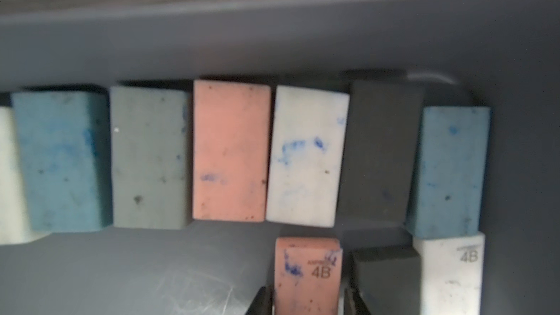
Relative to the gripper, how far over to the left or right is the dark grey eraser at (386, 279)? Just about 1.0 inches right.
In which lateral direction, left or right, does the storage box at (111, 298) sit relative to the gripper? Left for the storage box at (111, 298).
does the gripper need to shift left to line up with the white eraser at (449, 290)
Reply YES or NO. NO
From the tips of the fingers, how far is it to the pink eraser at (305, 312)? It's 0.5 inches.
